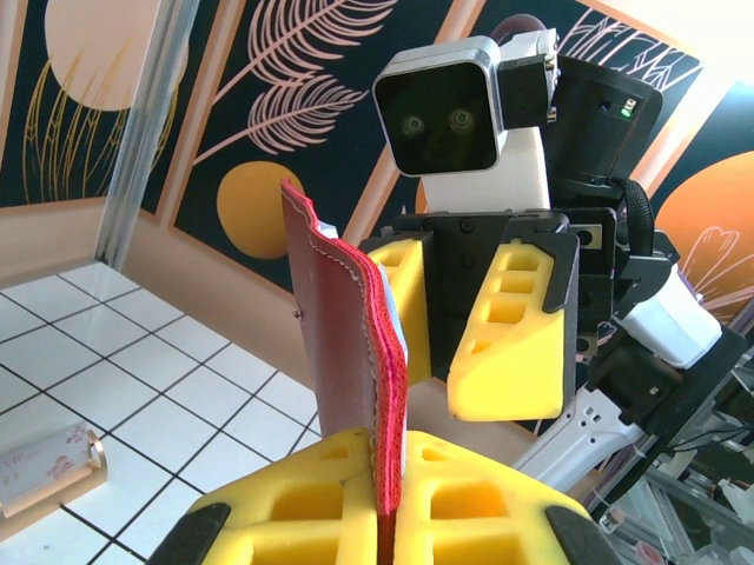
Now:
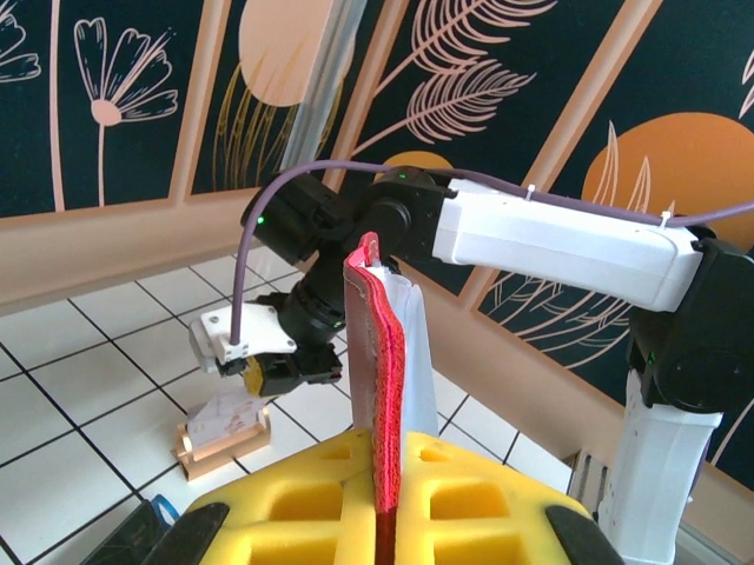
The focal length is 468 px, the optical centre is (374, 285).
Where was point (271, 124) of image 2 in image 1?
[96, 129]
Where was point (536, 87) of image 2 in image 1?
[369, 104]
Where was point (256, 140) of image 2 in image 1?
[78, 146]
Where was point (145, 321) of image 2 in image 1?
out of view
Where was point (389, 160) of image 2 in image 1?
[233, 170]
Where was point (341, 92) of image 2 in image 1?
[176, 98]
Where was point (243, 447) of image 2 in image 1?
[72, 491]
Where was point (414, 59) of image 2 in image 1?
[251, 69]
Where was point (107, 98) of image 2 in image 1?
out of view
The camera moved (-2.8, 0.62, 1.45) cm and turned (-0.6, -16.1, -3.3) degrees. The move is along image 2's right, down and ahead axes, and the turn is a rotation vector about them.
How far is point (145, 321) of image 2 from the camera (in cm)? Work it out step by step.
In image 1: out of view, so can't triangulate
Depth by eye ≈ 65.6 cm
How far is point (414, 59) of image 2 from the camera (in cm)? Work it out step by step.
In image 1: (251, 69)
Lens distortion: small
Without the rotation = (251, 69) rotated by (0.6, 16.1, 3.3) degrees = (397, 67)
Disparity in x = 397 - 414 = -17 px
Pixels from centre = 397 - 374 = 23 px
Depth = (focal length · move right - pixels from centre · move ahead) / disparity = (468 · (-2.8) - 23 · 1.45) / (-17) = (-1310.4 - 33.35) / (-17) = -1343.75 / (-17) = 79.0 cm
